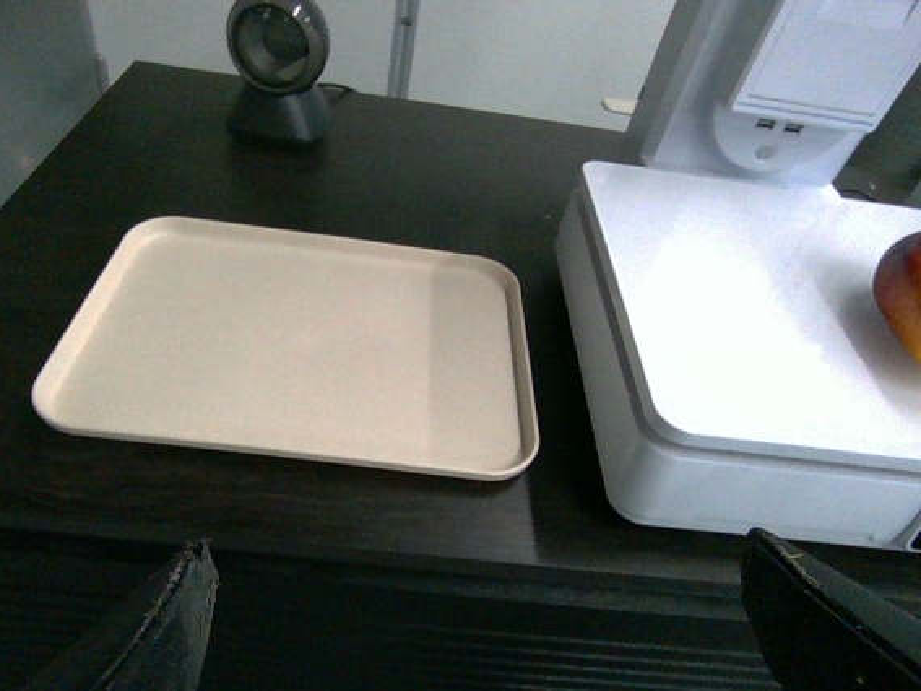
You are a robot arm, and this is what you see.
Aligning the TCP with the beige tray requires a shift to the left.
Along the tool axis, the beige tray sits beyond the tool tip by 13.2 inches.
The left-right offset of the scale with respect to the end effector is 6.9 inches to the right.
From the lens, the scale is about 12.7 inches away.
